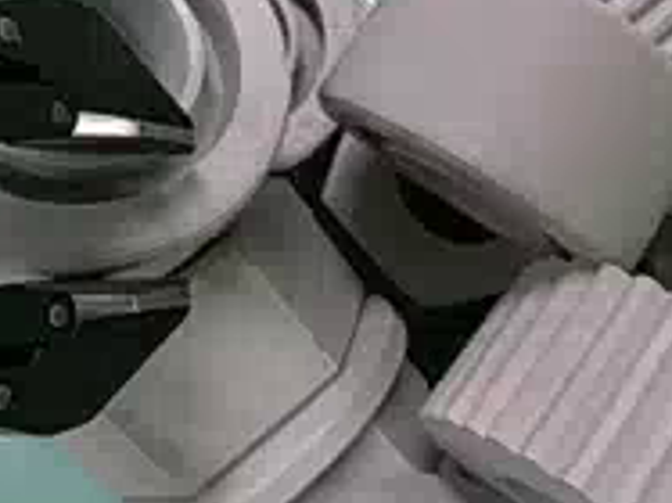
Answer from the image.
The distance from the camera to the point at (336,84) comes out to 19.1 cm.
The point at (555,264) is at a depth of 19.5 cm.
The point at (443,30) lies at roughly 17.5 cm from the camera.
